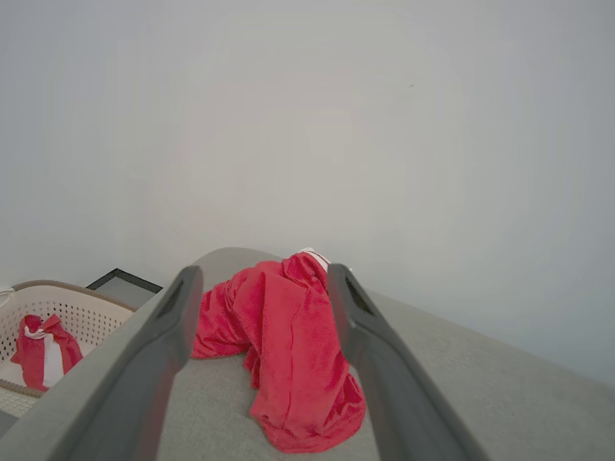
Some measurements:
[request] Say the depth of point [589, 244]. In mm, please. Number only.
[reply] 631
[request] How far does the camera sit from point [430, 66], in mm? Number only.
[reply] 554
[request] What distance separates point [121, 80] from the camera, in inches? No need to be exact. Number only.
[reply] 25
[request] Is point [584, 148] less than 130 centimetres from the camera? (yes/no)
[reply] yes
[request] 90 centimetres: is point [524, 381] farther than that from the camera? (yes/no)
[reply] no
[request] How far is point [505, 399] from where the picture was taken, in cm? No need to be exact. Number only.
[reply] 39
